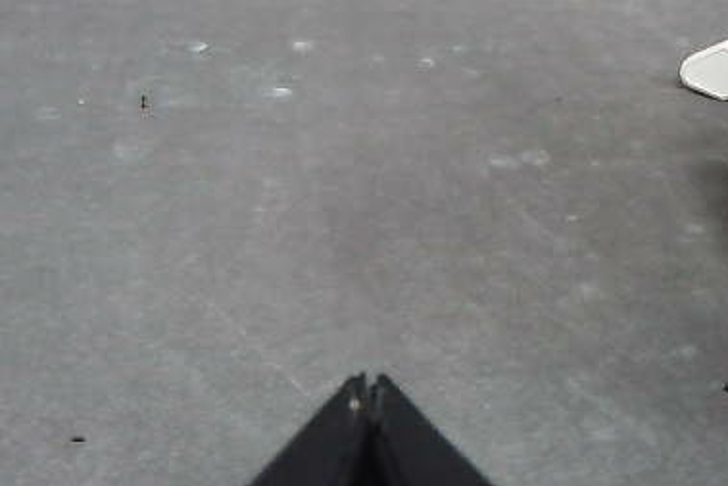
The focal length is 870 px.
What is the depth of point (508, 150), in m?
0.447
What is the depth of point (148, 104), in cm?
47.5
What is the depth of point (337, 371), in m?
0.304
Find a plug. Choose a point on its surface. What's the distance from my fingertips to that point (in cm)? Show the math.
Where the fingertips would meet: at (367, 404), depth ≈ 13.3 cm
Plug: at (713, 72), depth ≈ 51.3 cm
Forward = object depth - fingertip depth = 51.3 - 13.3 = 38.0 cm
Right of the fingertips ≈ 20.2 cm
Down from the fingertips ≈ -11.8 cm
Distance = √(forward² + right² + down²) = √(38.0² + 20.2² + (-11.8)²) = 44.6 cm
